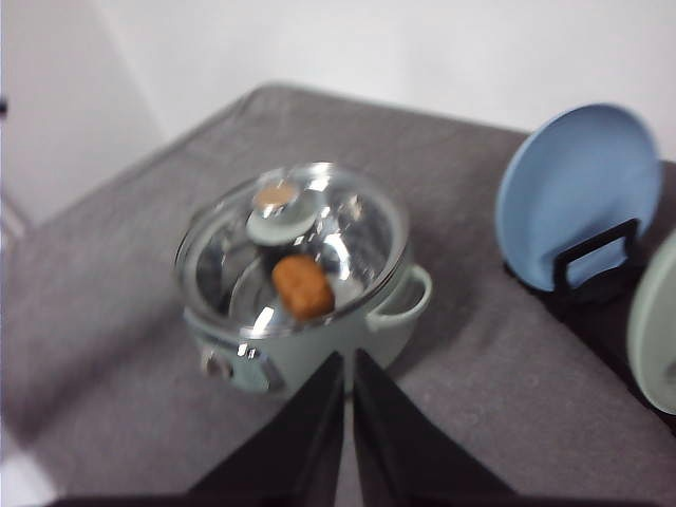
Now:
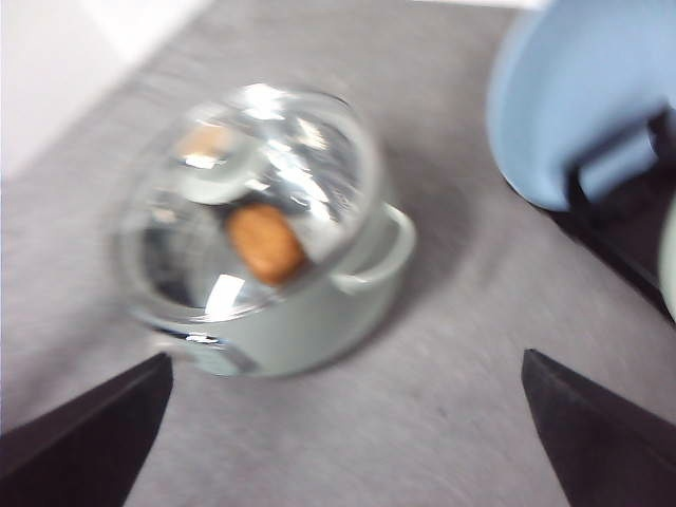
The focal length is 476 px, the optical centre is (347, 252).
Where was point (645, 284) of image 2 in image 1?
[616, 361]
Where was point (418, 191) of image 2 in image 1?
[429, 266]
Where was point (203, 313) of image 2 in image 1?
[251, 328]
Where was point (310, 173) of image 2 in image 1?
[342, 238]
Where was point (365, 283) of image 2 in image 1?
[391, 323]
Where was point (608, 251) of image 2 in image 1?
[586, 331]
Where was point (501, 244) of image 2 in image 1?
[497, 316]
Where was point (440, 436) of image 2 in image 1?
hidden
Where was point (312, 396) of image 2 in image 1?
hidden
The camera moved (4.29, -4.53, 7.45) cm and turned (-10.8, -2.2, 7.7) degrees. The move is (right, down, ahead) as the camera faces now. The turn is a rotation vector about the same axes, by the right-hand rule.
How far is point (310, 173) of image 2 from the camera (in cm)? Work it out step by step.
Same point in image 1: (342, 238)
Lens distortion: small
Without the rotation = (342, 238) rotated by (10.8, 2.2, -7.7) degrees = (352, 146)
Shift in x = 352 - 310 = 42 px
Pixels from centre = 352 - 347 = 5 px
Depth = (focal length * move right - pixels from centre * move ahead) / shift = (476 * 4.29 - 5 * 7.45) / 42 = (2042.04 - 37.25) / 42 = 2004.79 / 42 = 47.7 cm
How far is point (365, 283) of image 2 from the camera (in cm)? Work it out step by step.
Same point in image 1: (391, 323)
Lens distortion: small
Without the rotation = (391, 323) rotated by (10.8, 2.2, -7.7) degrees = (412, 225)
Shift in y = 225 - 283 = -58 px
Pixels from centre = 225 - 252 = -27 px
Depth = (focal length * move down - pixels from centre * move ahead) / shift = (476 * (-4.53) - (-27) * 7.45) / (-58) = (-2156.28 - (-201.15)) / (-58) = -1955.13 / (-58) = 33.7 cm
